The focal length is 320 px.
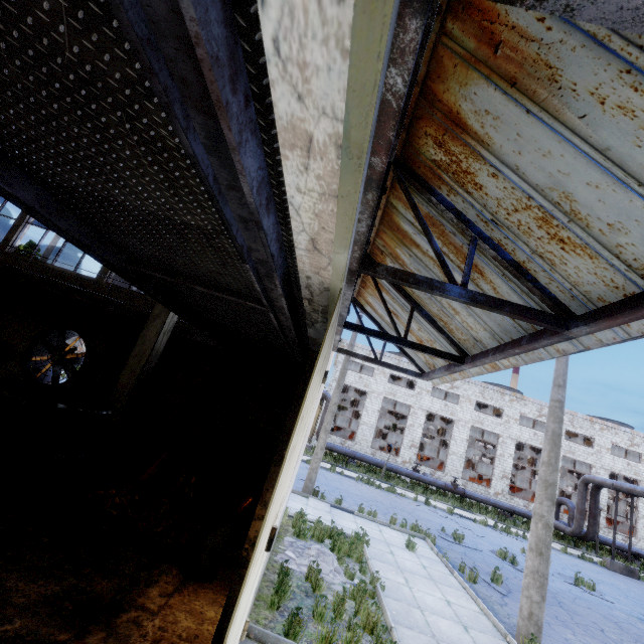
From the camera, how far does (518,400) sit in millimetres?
32750

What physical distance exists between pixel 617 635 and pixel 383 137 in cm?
1616

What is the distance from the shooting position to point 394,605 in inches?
286

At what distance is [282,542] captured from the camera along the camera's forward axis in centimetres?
852

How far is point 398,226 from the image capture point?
2.87 metres

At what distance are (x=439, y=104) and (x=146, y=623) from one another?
6118 millimetres

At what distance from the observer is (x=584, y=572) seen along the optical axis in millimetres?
17156

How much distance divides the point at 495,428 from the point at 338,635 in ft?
104

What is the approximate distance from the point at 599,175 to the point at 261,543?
2.64 meters

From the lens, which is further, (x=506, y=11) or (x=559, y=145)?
(x=559, y=145)

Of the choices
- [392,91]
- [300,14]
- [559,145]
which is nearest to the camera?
[300,14]

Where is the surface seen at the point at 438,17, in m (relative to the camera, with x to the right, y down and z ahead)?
(0.54, -1.42, 1.50)

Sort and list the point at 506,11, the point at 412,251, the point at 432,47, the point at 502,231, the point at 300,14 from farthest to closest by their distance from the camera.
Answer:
the point at 412,251, the point at 502,231, the point at 432,47, the point at 506,11, the point at 300,14

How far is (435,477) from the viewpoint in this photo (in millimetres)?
30781

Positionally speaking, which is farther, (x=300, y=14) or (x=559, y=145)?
(x=559, y=145)

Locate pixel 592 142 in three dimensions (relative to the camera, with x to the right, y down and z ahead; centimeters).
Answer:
(113, -75, 134)

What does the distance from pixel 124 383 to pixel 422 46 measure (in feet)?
28.3

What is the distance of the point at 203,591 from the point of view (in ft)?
16.2

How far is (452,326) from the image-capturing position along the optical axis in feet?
10.8

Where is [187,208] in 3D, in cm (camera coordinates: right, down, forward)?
(-86, -73, 206)

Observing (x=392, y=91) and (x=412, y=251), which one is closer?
(x=392, y=91)

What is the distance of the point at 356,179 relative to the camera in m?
1.16

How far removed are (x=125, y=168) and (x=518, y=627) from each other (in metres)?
11.3
